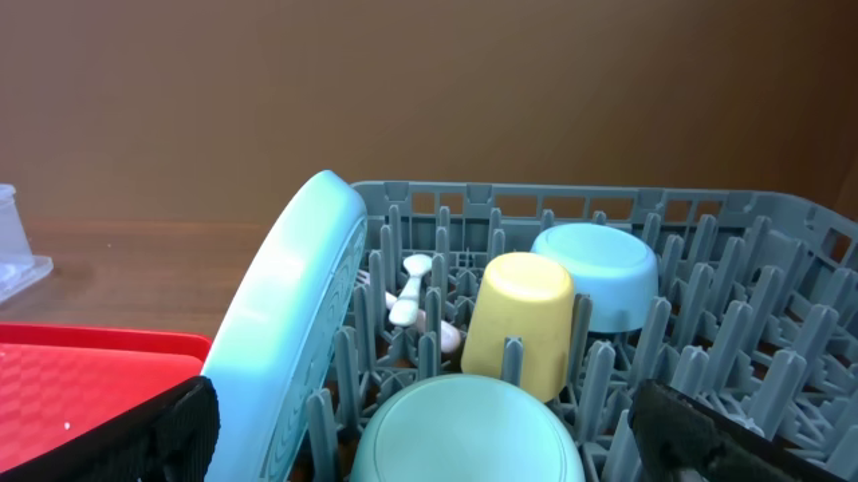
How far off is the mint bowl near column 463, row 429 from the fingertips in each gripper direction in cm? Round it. Right by 2 cm, down by 8 cm, forward by 7 cm
